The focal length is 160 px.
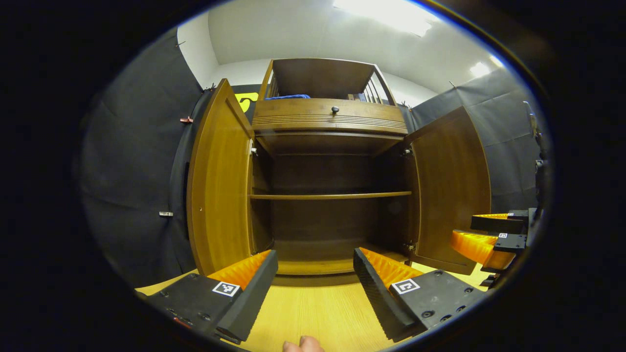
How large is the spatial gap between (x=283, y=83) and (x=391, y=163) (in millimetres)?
826

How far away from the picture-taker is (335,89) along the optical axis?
2.824 ft

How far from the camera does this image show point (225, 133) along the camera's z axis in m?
0.272

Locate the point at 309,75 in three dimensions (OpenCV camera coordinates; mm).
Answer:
(-11, -690, 742)

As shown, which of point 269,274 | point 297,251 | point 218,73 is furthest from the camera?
point 218,73

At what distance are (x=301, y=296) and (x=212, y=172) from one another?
1.578 feet

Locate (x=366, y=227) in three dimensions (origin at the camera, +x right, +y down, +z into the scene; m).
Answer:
(0.309, 0.314, 0.803)

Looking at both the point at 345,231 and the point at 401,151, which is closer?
the point at 401,151

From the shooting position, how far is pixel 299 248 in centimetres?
69.2

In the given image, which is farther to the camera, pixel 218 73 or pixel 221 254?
pixel 218 73

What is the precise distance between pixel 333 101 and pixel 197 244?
601mm

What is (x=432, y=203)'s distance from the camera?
355 millimetres

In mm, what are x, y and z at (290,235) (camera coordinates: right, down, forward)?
(-112, 354, 784)

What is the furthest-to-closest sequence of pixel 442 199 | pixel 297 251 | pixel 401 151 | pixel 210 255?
pixel 297 251, pixel 401 151, pixel 442 199, pixel 210 255

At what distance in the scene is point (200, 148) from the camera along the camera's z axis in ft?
0.594

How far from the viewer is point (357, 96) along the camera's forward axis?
0.763 metres

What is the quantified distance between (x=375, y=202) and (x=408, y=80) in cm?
223.4

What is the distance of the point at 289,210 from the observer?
0.802 m

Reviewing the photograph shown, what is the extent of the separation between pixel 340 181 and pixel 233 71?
171.7 cm

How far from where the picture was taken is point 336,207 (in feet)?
2.671

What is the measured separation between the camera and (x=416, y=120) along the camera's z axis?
3.744 feet

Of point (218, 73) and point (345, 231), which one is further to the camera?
point (218, 73)

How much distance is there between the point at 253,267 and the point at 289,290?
0.455m
